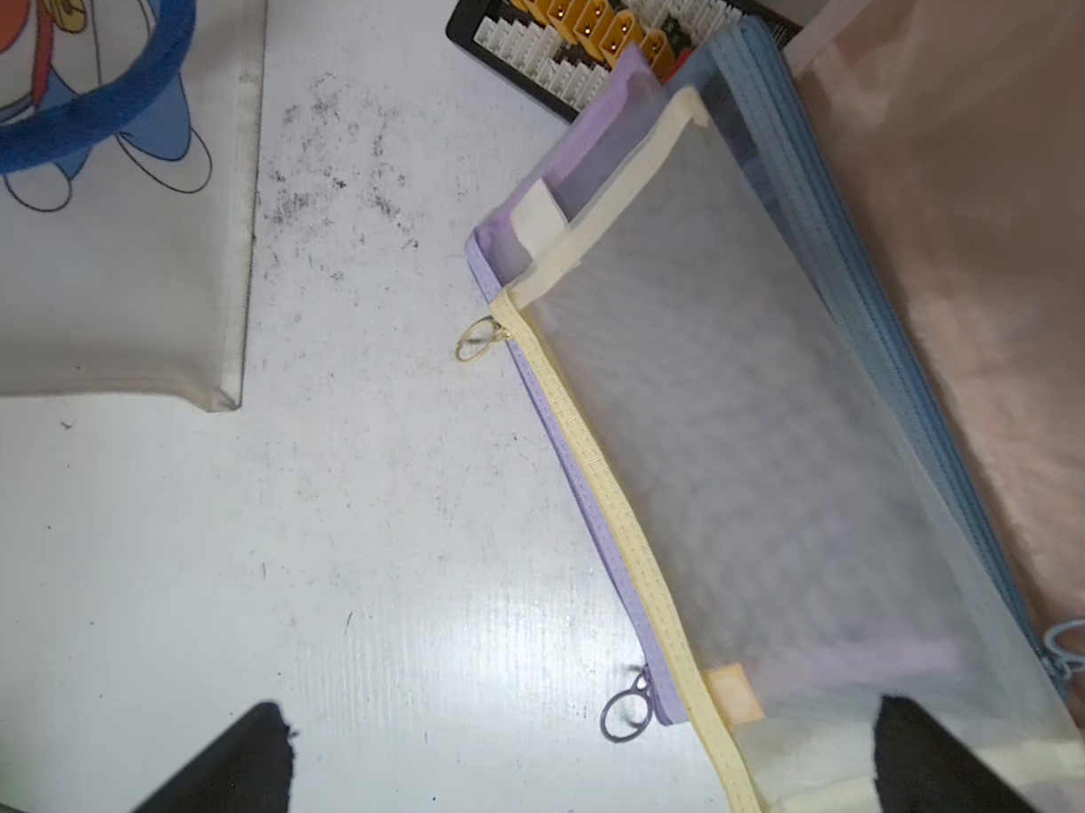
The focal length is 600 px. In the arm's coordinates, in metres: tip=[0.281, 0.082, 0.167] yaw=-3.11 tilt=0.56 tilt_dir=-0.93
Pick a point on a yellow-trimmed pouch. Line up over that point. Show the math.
Yellow-trimmed pouch: at (765, 448)
Where the gripper would land: (694, 538)
Error right in the picture ~ 0.025 m
Error up in the picture ~ 0.034 m
Picture right, in the arm's axes = (cos(yaw), sin(yaw)) = (cos(-3.11), sin(-3.11)) = (-1.000, -0.032)
Picture up, in the arm's axes = (-sin(yaw), cos(yaw)) = (0.032, -1.000)
Move = error right * picture right + error up * picture up = 0.025 * (-1.000, -0.032) + 0.034 * (0.032, -1.000) = (-0.024, -0.035) m
New position = tip + move = (0.281, 0.082) + (-0.024, -0.035) = (0.257, 0.047) m
Length of the move = sqrt((-0.024)**2 + (-0.035)**2) = 0.042 m
Lined up already (within 0.02 m)? 0.042 >= 0.02, so no
